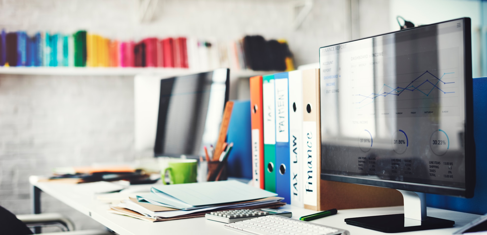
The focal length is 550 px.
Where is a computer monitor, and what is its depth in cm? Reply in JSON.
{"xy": [401, 117], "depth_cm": 115.0}
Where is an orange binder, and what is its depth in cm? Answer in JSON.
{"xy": [257, 130], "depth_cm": 151.8}
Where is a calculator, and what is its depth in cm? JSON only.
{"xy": [243, 215], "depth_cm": 122.0}
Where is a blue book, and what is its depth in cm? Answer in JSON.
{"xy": [282, 136], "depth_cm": 143.0}
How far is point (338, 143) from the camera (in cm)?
126.8
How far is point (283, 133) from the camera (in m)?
1.425
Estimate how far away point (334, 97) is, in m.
1.285
